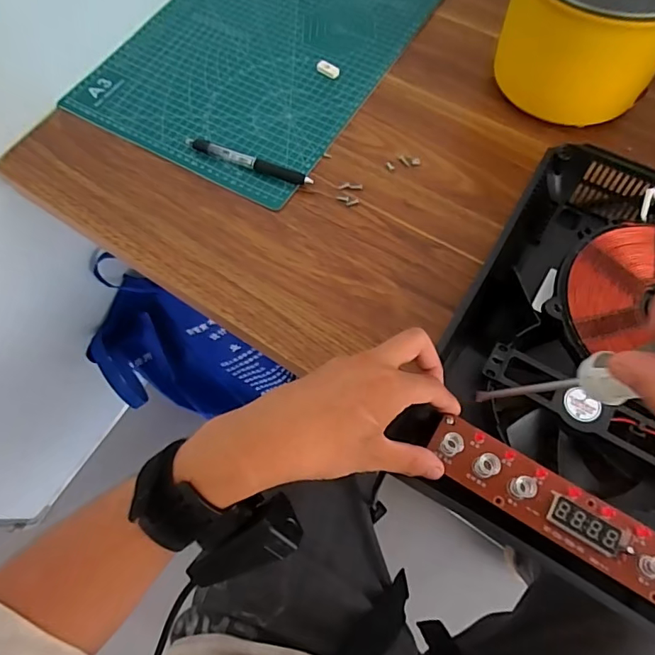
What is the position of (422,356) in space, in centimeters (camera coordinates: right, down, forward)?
(6.4, 1.9, 31.9)

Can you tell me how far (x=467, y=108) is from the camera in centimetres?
53.2

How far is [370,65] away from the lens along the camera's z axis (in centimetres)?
55.5

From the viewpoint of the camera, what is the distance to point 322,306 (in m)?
0.420

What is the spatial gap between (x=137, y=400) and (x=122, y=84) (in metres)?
0.491

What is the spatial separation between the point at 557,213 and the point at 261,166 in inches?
11.45

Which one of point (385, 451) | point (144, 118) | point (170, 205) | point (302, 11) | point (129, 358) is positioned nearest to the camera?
point (385, 451)

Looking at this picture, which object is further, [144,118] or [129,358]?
[129,358]

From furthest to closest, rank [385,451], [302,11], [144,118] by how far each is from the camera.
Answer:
[302,11] → [144,118] → [385,451]

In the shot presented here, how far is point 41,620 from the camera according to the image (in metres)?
0.252

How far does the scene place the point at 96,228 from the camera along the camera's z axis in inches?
18.11

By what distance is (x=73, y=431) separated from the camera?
49.61 inches

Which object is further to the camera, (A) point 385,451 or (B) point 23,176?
(B) point 23,176

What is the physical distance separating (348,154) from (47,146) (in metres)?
0.323

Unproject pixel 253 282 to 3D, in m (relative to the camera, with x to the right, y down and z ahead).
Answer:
(-0.068, -0.041, 0.435)

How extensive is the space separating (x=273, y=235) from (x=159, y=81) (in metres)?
0.259

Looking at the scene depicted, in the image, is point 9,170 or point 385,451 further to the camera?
point 9,170

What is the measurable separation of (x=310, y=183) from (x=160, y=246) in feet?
0.520

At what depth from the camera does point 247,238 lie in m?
0.453

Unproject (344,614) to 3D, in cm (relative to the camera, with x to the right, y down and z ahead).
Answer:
(1.7, 28.5, 47.1)

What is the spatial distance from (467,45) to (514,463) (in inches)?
19.59

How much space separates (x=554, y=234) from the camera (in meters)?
0.436

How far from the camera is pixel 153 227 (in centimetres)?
45.7
